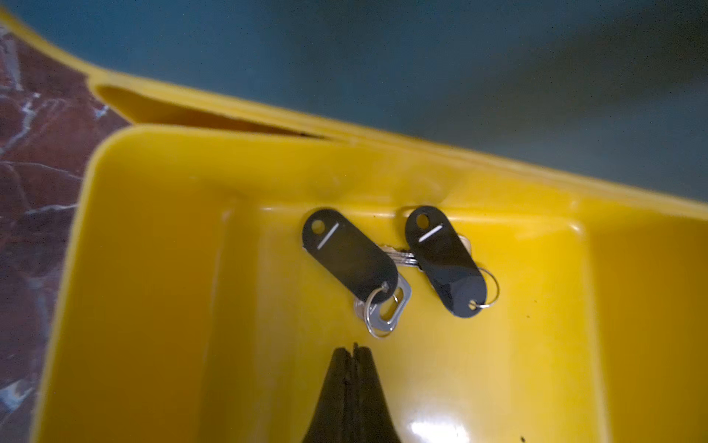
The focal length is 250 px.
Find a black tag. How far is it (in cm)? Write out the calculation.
Pixel: (362, 266)
Edge pixels: (309, 217), (392, 294)
Size in pixels = √((392 − 309)² + (294 − 217)²) = 113 px
Real size ≈ 4.9 cm
Distance = focal length × real size / size in pixels = 250 × 4.9 / 113 = 10.8 cm
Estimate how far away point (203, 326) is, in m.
0.103
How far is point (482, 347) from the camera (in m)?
0.112
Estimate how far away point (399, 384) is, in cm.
10.7
